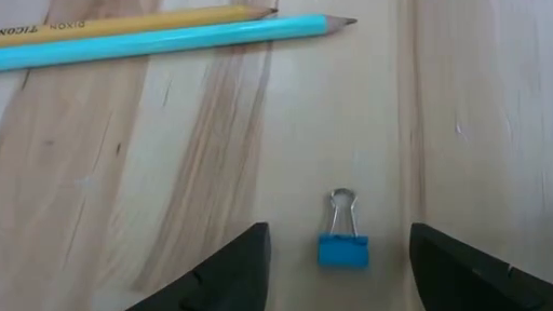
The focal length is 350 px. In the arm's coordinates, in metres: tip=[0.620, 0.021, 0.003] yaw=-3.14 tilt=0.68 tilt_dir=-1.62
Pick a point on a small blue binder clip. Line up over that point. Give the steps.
Small blue binder clip: pixel (344, 252)
Where the gripper would land: (351, 239)
Gap right in the picture ~ -0.002 m
Gap up in the picture ~ -0.004 m
Picture right, in the arm's axes = (cos(yaw), sin(yaw)) = (cos(-3.14), sin(-3.14)) = (-1.000, -0.002)
Picture up, in the arm's axes = (-sin(yaw), cos(yaw)) = (0.002, -1.000)
Move = gap right * picture right + gap up * picture up = -0.002 * (-1.000, -0.002) + (-0.004) * (0.002, -1.000) = (0.002, 0.004) m
New position = tip + move = (0.620, 0.021) + (0.002, 0.004) = (0.622, 0.025) m
Length of the move = sqrt(0.002**2 + 0.004**2) = 0.004 m
Lined up already (within 0.02 m)? 0.004 < 0.02, so yes
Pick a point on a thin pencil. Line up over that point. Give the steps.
Thin pencil: pixel (22, 35)
Where the gripper would land: (351, 239)
Gap right in the picture ~ -0.113 m
Gap up in the picture ~ 0.069 m
Picture right, in the arm's axes = (cos(yaw), sin(yaw)) = (cos(-3.14), sin(-3.14)) = (-1.000, -0.002)
Picture up, in the arm's axes = (-sin(yaw), cos(yaw)) = (0.002, -1.000)
Move = gap right * picture right + gap up * picture up = -0.113 * (-1.000, -0.002) + 0.069 * (0.002, -1.000) = (0.113, -0.069) m
New position = tip + move = (0.620, 0.021) + (0.113, -0.069) = (0.733, -0.048) m
Length of the move = sqrt(0.113**2 + (-0.069)**2) = 0.132 m
Lined up already (within 0.02 m)? 0.132 >= 0.02, so no
